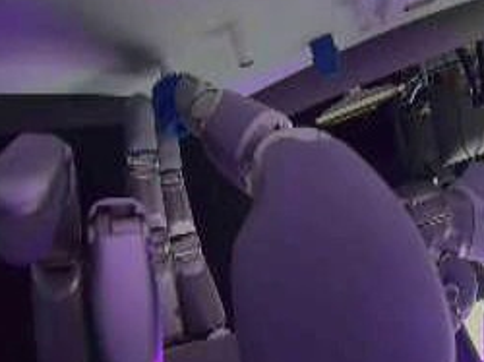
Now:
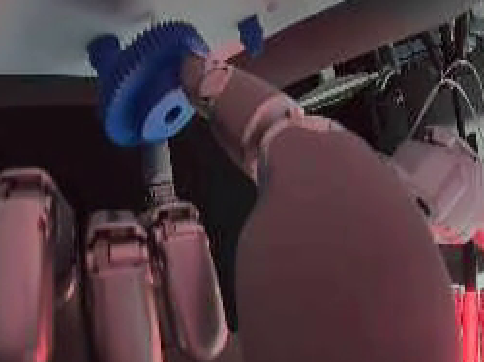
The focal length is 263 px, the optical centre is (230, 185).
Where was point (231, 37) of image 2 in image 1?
[295, 55]
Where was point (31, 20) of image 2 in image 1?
[81, 25]
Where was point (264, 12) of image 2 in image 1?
[344, 29]
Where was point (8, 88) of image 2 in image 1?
[40, 110]
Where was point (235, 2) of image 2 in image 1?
[321, 19]
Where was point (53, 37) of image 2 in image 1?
[106, 50]
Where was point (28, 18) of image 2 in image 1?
[76, 22]
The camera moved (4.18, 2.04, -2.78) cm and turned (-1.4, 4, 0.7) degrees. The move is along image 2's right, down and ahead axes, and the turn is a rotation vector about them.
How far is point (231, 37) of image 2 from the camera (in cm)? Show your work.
In image 1: (295, 55)
Lens distortion: too large to triangulate
Estimated depth ~ 23.6 cm
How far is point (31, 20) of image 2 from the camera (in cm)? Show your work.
In image 1: (81, 25)
Lens distortion: too large to triangulate
Estimated depth ~ 10.0 cm
